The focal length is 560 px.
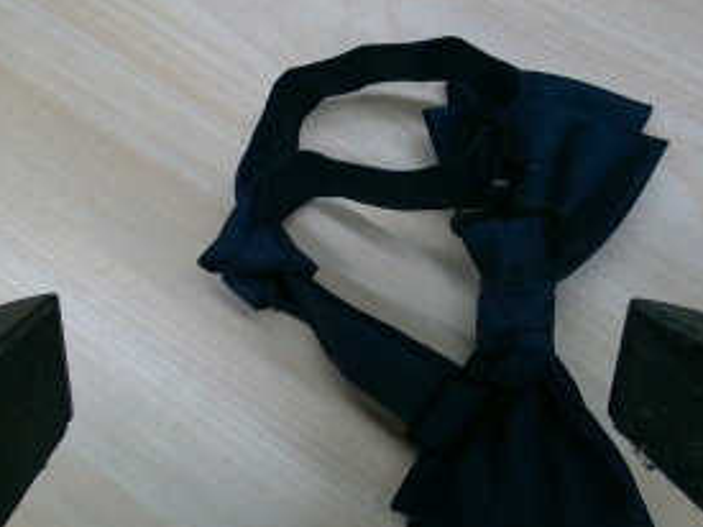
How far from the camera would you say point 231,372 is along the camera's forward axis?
146mm

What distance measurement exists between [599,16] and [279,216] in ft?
0.311

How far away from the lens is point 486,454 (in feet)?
0.425

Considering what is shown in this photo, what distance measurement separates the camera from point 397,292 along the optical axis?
0.146 metres

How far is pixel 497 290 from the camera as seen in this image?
5.07 inches

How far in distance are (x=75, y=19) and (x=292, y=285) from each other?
0.104 meters

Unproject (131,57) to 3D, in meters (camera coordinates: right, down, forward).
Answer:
(-0.063, -0.059, 0.154)

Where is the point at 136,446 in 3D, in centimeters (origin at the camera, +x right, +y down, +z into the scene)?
(-5.9, 5.0, 14.6)

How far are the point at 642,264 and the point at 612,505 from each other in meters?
0.057

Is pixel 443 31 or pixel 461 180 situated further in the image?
pixel 443 31

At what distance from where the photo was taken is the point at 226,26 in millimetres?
153

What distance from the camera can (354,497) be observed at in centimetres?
14.2

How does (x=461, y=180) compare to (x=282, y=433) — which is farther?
(x=282, y=433)

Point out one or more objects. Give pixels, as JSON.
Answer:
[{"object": "dark navy fabric bow tie", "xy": [499, 356]}]

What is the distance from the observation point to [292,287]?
0.134 meters

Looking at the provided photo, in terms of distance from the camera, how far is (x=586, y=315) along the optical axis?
0.143 m

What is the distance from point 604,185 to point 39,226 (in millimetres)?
149
